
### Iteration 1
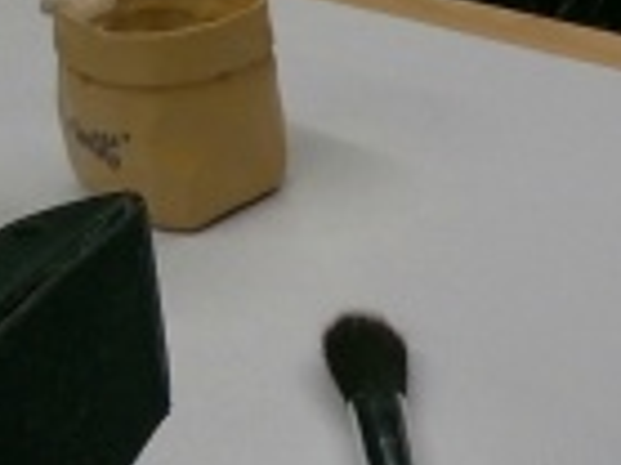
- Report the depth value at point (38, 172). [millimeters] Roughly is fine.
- Roughly 424 mm.
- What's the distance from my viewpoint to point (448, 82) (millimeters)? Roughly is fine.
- Roughly 471 mm.
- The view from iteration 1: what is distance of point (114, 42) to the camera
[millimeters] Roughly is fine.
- Roughly 336 mm.
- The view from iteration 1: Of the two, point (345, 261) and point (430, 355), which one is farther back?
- Point (345, 261).

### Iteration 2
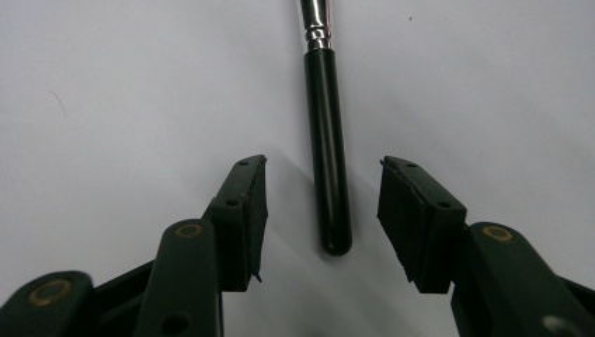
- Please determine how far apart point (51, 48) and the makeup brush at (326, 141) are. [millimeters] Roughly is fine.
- Roughly 117 mm.
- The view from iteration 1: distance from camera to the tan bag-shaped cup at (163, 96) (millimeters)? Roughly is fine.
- Roughly 344 mm.
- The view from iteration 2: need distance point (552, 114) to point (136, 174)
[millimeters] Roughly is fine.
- Roughly 167 mm.

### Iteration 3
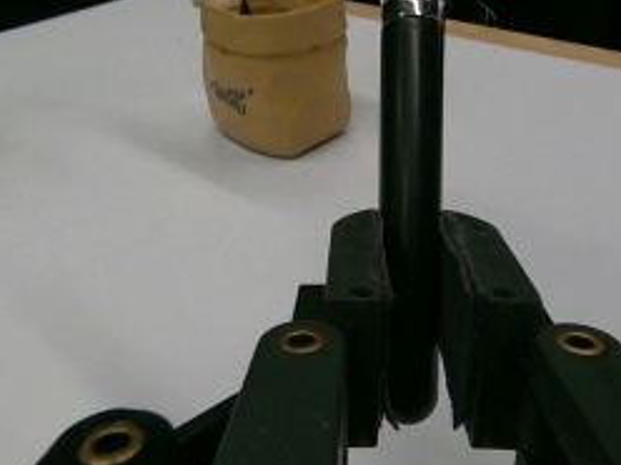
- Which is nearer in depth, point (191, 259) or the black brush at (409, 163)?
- The black brush at (409, 163).
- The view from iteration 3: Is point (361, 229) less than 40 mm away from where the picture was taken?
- No.
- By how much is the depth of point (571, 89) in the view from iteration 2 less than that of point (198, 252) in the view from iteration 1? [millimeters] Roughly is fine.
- 237 mm.
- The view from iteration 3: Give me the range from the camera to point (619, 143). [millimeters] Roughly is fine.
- Roughly 285 mm.
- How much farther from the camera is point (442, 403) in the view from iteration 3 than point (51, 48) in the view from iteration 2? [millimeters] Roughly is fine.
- 44 mm.
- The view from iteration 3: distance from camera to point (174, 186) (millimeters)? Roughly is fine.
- Roughly 286 mm.
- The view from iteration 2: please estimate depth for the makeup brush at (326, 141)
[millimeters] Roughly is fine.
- Roughly 108 mm.
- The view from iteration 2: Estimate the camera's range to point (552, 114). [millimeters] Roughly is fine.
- Roughly 121 mm.
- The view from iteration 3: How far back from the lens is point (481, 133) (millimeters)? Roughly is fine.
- Roughly 305 mm.
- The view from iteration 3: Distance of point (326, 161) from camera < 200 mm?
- No.
